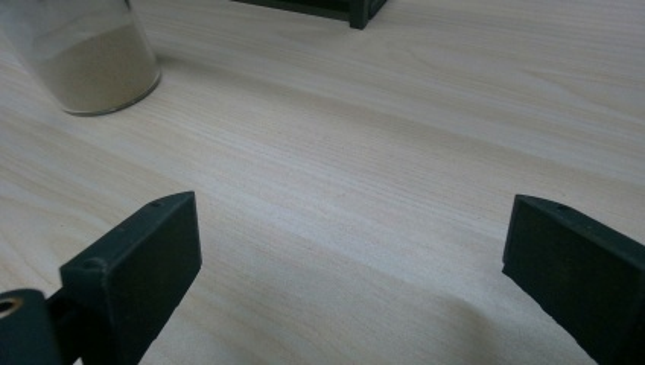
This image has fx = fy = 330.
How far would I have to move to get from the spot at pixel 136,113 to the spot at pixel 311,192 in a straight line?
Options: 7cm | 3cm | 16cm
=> 16cm
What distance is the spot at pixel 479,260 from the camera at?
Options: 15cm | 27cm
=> 15cm
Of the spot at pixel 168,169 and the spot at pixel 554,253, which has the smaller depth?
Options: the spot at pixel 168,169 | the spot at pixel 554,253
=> the spot at pixel 554,253
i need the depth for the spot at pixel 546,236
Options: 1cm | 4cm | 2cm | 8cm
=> 8cm
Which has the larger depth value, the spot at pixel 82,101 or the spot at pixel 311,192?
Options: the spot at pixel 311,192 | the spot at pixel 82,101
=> the spot at pixel 82,101
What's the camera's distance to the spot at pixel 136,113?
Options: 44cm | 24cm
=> 24cm
